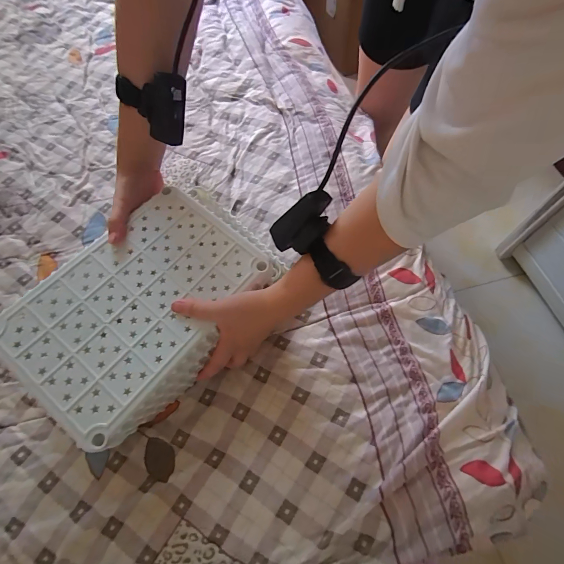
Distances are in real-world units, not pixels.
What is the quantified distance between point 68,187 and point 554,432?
1.277 metres

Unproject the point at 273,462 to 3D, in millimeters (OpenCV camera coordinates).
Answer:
(-8, 210, 383)

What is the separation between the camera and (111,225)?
40.4 cm

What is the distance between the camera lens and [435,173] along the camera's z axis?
220 mm

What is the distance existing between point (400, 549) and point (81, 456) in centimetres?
38.1

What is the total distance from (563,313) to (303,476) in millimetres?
869

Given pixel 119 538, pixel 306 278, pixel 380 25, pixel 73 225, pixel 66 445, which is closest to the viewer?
pixel 306 278

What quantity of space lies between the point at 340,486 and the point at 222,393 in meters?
0.180

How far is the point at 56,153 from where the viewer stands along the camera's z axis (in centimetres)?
61.5

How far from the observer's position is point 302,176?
1.767 feet

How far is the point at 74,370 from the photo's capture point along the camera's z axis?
358 millimetres

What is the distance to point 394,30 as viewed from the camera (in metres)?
0.433

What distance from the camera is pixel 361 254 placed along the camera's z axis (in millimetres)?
281

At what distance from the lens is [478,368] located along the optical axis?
0.426m

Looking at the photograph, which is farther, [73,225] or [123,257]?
[73,225]

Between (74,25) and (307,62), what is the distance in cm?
62.1

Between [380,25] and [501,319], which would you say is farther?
[501,319]

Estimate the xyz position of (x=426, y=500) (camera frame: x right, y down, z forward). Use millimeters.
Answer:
(158, 234, 347)

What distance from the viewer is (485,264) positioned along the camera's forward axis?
1009 mm

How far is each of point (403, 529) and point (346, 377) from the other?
0.160 m

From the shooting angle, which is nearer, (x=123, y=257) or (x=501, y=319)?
(x=123, y=257)

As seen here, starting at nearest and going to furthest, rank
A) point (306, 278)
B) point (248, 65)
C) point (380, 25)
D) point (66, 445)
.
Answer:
point (306, 278)
point (66, 445)
point (380, 25)
point (248, 65)

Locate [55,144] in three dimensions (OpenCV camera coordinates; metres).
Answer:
(-0.440, -0.271, 0.627)
